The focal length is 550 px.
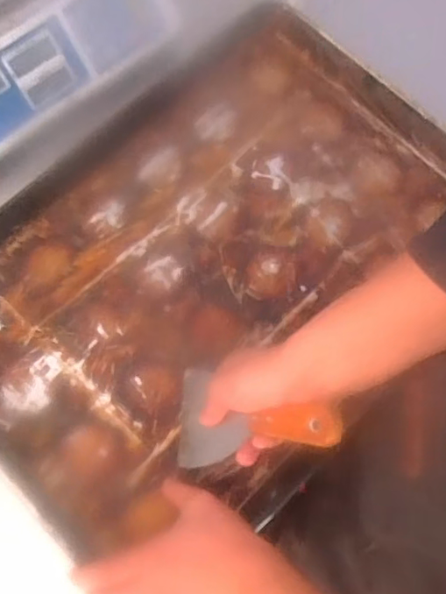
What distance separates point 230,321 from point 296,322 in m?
0.071

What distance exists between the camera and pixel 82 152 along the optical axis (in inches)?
25.25

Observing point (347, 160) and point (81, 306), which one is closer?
point (81, 306)

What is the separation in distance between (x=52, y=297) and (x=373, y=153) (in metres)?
0.412

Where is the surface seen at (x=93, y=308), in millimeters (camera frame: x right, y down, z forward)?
(-144, 14, 591)

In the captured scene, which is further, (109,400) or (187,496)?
(109,400)

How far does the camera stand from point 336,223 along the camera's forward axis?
662 millimetres

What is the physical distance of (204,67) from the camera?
2.290 feet

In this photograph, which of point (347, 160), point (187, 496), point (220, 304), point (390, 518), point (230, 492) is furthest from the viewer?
point (347, 160)

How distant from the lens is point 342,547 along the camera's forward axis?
1.872 ft

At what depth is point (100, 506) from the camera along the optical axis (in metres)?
0.522

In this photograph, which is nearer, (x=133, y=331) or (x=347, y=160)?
(x=133, y=331)

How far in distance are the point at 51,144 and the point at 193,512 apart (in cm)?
43.9

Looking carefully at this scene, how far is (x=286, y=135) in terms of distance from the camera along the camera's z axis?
69.9 centimetres

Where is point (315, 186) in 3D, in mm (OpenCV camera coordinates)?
(103, -128, 676)

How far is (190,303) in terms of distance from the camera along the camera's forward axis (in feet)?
1.987

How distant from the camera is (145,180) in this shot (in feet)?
2.159

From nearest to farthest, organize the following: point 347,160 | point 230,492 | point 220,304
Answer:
point 230,492 < point 220,304 < point 347,160

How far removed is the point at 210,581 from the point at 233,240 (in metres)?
0.356

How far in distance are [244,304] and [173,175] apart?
0.180m

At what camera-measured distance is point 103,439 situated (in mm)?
544

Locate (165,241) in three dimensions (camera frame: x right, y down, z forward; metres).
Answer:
(-0.069, -0.061, 0.627)

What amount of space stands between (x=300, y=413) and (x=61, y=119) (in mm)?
433
